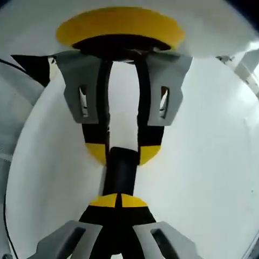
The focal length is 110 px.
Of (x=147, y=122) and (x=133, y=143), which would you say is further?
(x=133, y=143)

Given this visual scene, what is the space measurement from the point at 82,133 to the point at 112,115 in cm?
5.5

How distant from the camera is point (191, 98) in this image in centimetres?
21.7

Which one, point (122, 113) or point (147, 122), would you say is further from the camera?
point (122, 113)

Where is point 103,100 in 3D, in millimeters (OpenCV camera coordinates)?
(-21, -24, 90)

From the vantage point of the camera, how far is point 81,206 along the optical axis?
0.117 meters

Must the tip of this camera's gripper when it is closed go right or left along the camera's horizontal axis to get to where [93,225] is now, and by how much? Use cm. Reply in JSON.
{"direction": "left", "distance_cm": 1.7}

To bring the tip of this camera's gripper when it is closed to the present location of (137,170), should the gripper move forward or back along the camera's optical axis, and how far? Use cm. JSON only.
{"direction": "forward", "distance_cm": 2.4}

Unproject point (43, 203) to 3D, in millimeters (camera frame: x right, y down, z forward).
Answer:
(-125, 110, 107)

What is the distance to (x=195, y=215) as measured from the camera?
0.405ft

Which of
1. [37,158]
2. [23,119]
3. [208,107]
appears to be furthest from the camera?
[208,107]

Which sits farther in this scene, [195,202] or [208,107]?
[208,107]

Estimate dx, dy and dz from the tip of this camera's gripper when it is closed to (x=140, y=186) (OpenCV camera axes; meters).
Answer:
(0.018, 0.010, 0.015)

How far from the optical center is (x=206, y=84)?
0.256m

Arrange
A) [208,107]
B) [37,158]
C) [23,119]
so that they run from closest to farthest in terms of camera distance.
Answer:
[37,158]
[23,119]
[208,107]

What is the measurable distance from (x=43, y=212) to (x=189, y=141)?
0.868ft

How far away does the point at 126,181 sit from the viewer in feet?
0.408

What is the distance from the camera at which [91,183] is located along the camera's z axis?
133mm

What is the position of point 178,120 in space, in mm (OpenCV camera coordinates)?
(86, -17, 188)

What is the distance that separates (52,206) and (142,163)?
0.482 feet

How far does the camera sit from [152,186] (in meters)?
0.140

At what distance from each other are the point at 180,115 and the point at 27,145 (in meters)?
0.280

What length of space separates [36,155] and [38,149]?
11 mm

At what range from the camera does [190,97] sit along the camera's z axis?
0.217 metres

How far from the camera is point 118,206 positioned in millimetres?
80

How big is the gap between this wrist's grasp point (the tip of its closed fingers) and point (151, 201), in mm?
48
